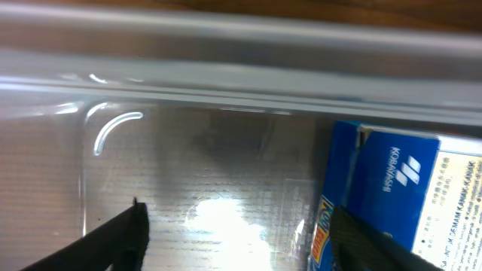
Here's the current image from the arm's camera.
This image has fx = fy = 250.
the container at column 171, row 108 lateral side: Left
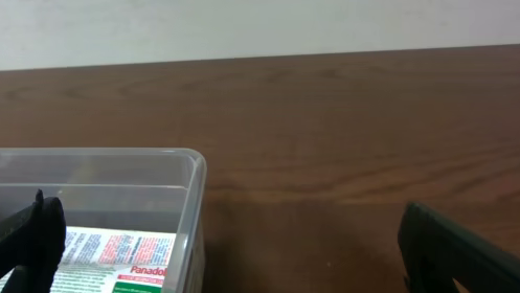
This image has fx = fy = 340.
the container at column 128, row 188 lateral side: Left
